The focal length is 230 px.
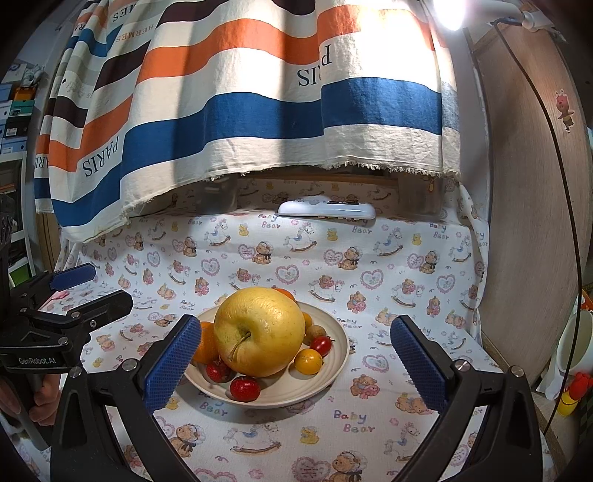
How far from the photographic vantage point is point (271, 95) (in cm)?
28.0

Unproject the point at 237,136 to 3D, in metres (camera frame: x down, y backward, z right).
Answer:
(-0.143, -0.256, -0.075)

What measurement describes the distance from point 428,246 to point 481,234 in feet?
0.32

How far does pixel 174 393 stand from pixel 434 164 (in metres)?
0.39

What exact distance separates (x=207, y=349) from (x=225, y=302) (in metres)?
0.06

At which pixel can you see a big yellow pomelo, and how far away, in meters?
[259,330], 0.183 meters

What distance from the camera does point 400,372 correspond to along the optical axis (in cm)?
21.8

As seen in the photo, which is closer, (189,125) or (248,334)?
(248,334)

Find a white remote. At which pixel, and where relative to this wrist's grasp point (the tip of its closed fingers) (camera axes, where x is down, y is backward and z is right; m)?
(326, 210), offset (-0.092, -0.184, 0.041)

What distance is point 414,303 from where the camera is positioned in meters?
0.32

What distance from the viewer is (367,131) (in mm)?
230

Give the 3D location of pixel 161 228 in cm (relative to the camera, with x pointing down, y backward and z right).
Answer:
(-3.9, -36.1, -24.5)

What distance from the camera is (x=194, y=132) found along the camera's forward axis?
0.28 metres

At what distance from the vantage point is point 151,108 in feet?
0.76

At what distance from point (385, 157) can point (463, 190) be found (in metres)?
0.19

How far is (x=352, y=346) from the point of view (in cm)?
26.5

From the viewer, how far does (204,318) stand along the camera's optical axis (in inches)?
11.05

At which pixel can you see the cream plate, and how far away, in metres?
(297, 389), 0.193 metres

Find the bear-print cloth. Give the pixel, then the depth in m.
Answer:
(371, 260), 0.330 m

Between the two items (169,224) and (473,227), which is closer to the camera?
(473,227)

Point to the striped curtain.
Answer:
(259,111)

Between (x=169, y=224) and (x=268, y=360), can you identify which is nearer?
(x=268, y=360)
